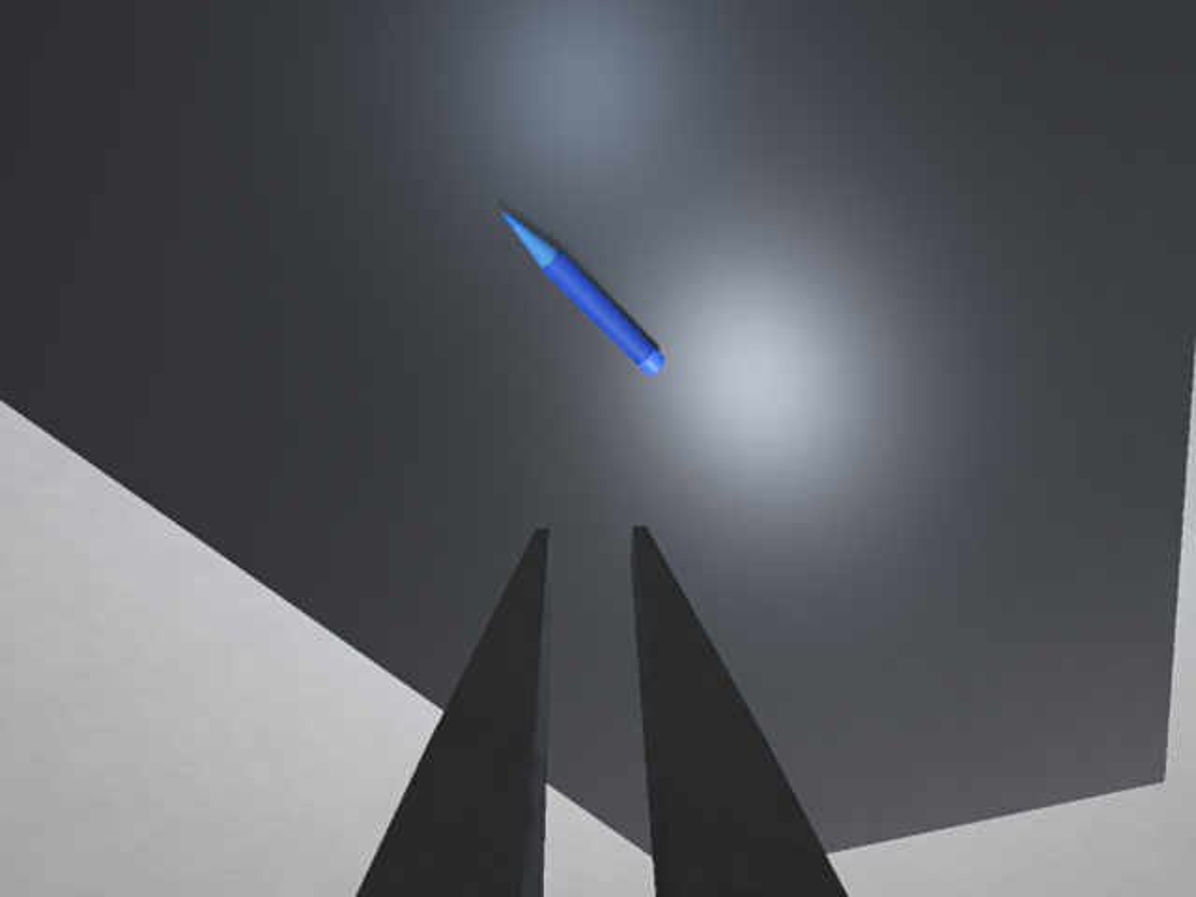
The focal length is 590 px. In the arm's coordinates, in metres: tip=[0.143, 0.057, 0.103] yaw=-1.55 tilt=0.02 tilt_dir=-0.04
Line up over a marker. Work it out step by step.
Marker: at (591, 299)
Where the gripper would land: (585, 261)
Offset right in the picture ~ 0.003 m
Offset up in the picture ~ -0.015 m
Picture right, in the arm's axes = (cos(yaw), sin(yaw)) = (cos(-1.55), sin(-1.55)) = (0.021, -1.000)
Picture up, in the arm's axes = (-sin(yaw), cos(yaw)) = (1.000, 0.021)
Move = offset right * picture right + offset up * picture up = 0.003 * (0.021, -1.000) + (-0.015) * (1.000, 0.021) = (-0.015, -0.003) m
New position = tip + move = (0.143, 0.057) + (-0.015, -0.003) = (0.128, 0.054) m
Distance to move = sqrt((-0.015)**2 + (-0.003)**2) = 0.015 m
Lined up already (within 0.02 m)? 0.015 < 0.02, so yes
